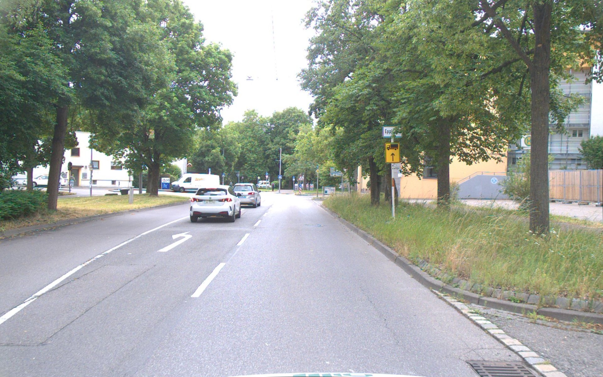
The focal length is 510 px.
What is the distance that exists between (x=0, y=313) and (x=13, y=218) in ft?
36.6

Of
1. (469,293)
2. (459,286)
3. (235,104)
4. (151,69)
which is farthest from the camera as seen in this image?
(235,104)

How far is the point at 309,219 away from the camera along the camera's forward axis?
74.7ft

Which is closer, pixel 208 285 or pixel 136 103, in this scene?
pixel 208 285

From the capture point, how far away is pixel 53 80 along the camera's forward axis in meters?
15.6

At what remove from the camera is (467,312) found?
6.30 m

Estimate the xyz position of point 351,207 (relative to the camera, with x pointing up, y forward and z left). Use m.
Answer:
(-0.95, 23.17, -2.06)

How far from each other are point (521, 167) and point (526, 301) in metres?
21.1

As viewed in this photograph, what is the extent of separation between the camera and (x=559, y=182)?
120 ft

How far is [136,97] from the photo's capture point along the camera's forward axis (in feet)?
70.4

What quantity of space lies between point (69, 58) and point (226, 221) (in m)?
7.88

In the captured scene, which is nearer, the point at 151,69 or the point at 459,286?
the point at 459,286

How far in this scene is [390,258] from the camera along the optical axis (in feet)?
36.2

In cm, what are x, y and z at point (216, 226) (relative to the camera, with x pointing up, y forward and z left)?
(-144, 1861, 330)

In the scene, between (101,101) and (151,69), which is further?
(151,69)

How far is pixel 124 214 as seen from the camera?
25.1m

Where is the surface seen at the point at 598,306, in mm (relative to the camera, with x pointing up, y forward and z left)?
(-1319, 5802, -3343)

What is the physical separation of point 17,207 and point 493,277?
47.1 feet

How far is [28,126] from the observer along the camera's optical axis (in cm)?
1638

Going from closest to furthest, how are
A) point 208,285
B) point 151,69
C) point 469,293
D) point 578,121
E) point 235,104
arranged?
point 469,293 < point 208,285 < point 151,69 < point 235,104 < point 578,121

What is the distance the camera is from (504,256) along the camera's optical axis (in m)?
7.95

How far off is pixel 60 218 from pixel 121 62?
20.1 ft

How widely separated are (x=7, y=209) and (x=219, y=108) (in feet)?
88.4
